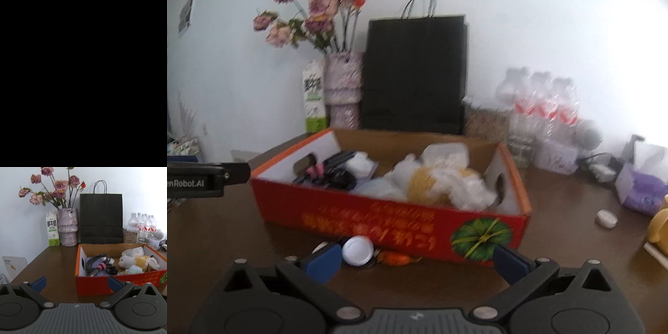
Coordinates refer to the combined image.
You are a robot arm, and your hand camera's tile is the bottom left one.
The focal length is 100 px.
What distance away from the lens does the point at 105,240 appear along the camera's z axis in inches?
22.36

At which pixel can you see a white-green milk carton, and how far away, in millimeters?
[52, 229], 595 millimeters

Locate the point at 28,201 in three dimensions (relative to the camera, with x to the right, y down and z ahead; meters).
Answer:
(-0.448, -0.407, 0.622)

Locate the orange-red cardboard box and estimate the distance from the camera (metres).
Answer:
(95,285), 0.219 metres

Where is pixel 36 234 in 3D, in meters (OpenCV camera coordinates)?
(-0.392, -0.137, 0.723)

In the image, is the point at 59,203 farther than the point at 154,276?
Yes

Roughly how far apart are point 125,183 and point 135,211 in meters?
0.216

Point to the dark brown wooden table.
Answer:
(54,265)

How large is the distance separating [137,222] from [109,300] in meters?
0.671

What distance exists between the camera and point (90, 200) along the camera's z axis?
506 mm

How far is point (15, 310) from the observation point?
40mm

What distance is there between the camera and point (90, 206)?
1.692ft

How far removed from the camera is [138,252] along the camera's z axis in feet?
1.118

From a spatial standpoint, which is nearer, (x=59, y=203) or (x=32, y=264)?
(x=32, y=264)

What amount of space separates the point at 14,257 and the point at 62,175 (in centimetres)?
92.1

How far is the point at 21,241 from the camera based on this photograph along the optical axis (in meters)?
0.765

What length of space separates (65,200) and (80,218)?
0.463ft

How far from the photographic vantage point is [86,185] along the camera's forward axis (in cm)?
54.8

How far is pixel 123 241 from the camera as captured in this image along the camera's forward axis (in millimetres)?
564

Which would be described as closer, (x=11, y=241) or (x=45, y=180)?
(x=45, y=180)
